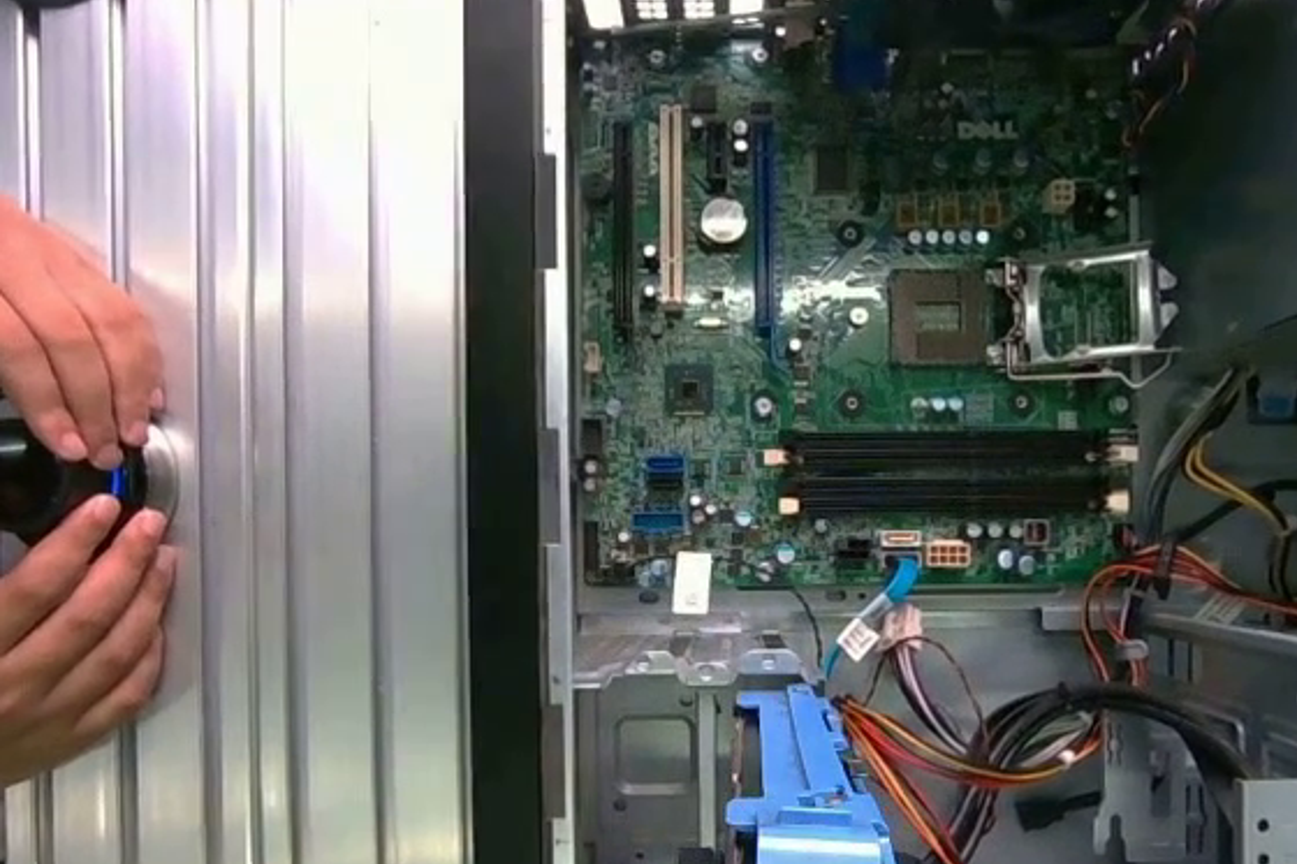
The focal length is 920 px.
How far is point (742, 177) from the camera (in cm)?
39.9
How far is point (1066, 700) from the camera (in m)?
0.36
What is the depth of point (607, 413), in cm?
39.9
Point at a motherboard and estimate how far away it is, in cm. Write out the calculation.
Position in the image: (811, 204)
Edge pixels: (855, 40), (855, 582)
Span in the image = 582 − 40 = 542 px
True span ≈ 23.2 cm
Distance = focal length × true span / span in the image = 920 × 23.2 / 542 = 39.4 cm
